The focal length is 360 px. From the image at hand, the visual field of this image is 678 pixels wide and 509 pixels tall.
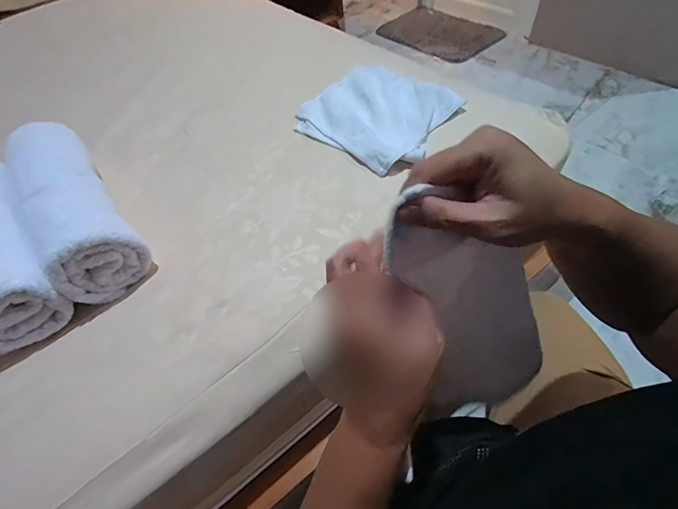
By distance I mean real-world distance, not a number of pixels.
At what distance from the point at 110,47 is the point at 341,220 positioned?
4.019ft

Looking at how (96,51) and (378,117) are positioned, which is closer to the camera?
(378,117)

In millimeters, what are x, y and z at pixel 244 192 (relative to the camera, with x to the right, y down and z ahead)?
(-148, -97, 562)

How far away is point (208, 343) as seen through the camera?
439 millimetres

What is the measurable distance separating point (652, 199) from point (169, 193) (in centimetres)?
127.5

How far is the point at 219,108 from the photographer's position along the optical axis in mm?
723

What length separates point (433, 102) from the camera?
2.014 ft

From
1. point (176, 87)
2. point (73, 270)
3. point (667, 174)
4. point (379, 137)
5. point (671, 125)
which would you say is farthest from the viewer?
point (671, 125)

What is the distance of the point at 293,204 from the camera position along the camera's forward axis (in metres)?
0.538

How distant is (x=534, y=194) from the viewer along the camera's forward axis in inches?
8.64

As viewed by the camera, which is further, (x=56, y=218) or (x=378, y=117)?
(x=378, y=117)

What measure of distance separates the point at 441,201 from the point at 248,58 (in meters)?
0.979

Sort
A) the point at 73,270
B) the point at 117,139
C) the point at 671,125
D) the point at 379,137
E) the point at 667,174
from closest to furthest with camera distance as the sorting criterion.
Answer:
1. the point at 73,270
2. the point at 379,137
3. the point at 117,139
4. the point at 667,174
5. the point at 671,125

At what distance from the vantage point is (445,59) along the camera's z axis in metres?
1.654

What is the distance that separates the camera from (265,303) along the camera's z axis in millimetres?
452

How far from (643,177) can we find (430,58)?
1.014 meters

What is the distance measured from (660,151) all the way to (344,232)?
1.258 meters

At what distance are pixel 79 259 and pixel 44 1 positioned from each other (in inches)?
51.08

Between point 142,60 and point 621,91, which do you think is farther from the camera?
point 621,91

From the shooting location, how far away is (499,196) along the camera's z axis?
221 millimetres

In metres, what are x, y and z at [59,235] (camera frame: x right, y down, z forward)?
(-0.313, -0.021, 0.405)

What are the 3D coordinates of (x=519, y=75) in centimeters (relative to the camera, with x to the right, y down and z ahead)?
(76.1, -75.2, 151.6)

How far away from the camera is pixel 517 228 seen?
21.8cm
